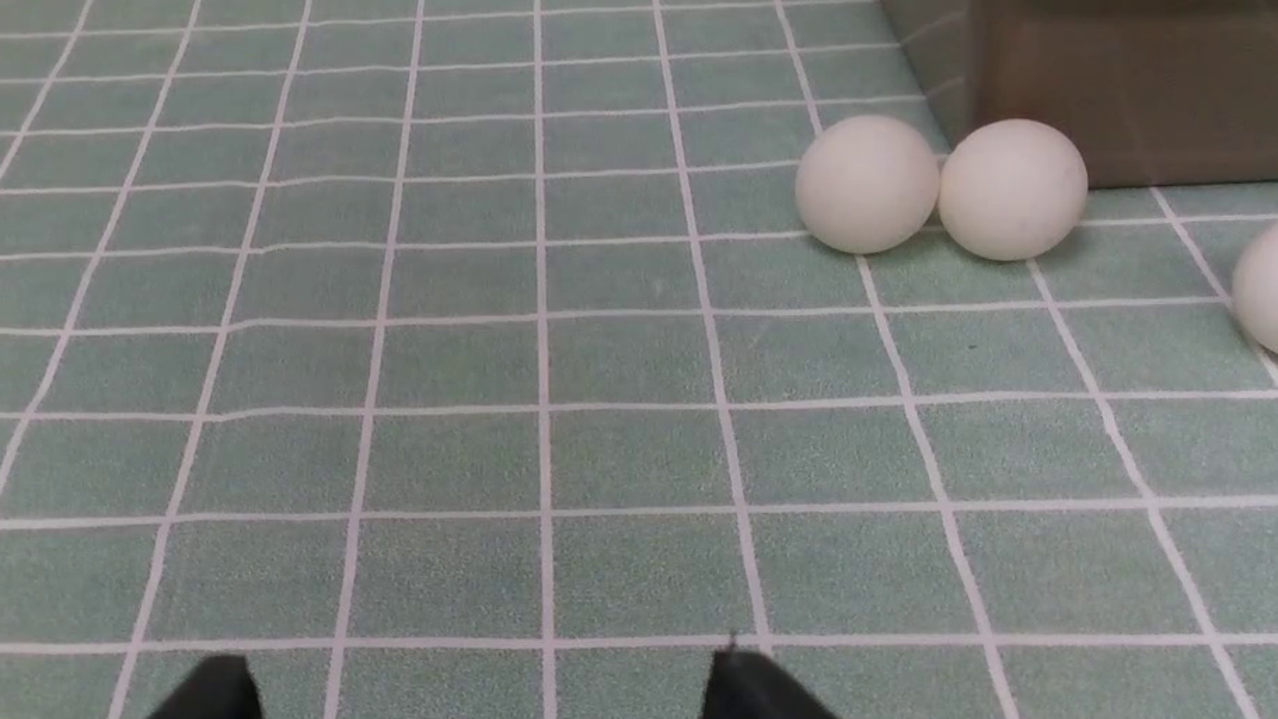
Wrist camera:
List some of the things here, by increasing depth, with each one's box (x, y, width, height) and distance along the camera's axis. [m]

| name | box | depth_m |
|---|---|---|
| white ball | [939, 119, 150, 142] | 0.355 |
| white ball | [796, 115, 143, 140] | 0.363 |

